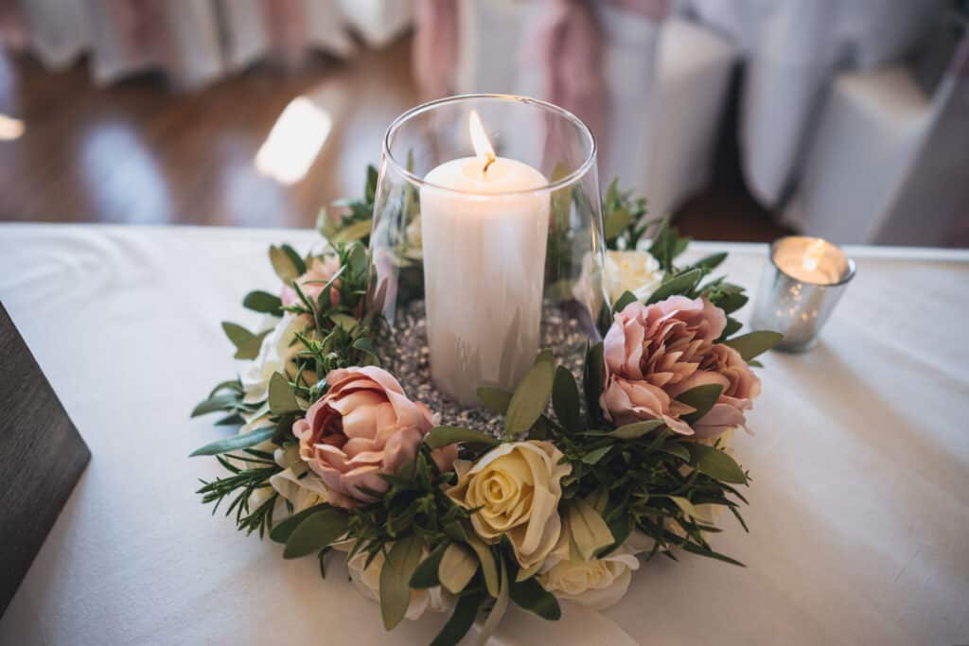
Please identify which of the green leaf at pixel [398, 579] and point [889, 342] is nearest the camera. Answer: the green leaf at pixel [398, 579]
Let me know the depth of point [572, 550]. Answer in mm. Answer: 487 mm
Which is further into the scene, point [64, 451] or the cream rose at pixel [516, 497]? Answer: point [64, 451]
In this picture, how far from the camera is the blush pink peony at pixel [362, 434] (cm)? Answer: 48.1 cm
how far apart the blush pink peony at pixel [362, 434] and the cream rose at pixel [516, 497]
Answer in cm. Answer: 8.5 cm
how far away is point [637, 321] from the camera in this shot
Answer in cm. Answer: 51.6 cm
